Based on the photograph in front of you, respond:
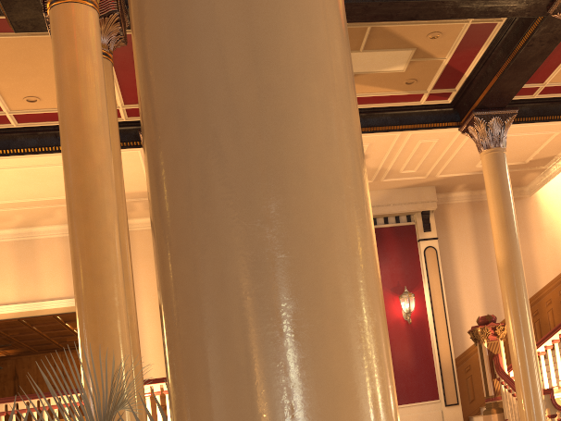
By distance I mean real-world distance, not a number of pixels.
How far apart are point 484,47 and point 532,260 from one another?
23.9ft

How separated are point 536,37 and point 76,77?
511cm

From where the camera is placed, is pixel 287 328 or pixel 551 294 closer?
pixel 287 328

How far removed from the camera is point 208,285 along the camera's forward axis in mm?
1154

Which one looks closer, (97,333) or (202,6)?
(202,6)

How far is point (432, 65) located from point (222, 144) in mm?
9301

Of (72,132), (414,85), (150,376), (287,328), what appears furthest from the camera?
(150,376)

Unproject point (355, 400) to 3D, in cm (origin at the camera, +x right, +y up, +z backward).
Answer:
(11, -27, -111)

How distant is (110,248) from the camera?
604 cm

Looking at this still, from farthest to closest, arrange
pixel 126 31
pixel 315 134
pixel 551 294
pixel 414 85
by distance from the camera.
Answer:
pixel 551 294
pixel 414 85
pixel 126 31
pixel 315 134

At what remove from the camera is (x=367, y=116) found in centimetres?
1126

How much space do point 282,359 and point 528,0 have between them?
784cm

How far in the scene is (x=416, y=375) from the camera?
48.5 feet

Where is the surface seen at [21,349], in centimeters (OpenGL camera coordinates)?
(-575, -318, -1895)

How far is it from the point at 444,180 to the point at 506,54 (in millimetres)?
5837

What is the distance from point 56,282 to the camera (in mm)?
15087

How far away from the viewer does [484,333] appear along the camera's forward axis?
11.3 meters

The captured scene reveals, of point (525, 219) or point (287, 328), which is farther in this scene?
point (525, 219)

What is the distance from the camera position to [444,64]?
10070mm

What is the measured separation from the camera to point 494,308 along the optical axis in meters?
15.5

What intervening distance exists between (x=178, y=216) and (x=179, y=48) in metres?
0.25

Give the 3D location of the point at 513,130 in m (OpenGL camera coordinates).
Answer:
(3.74, 1.32, -12.95)

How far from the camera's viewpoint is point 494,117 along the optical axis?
1085 centimetres
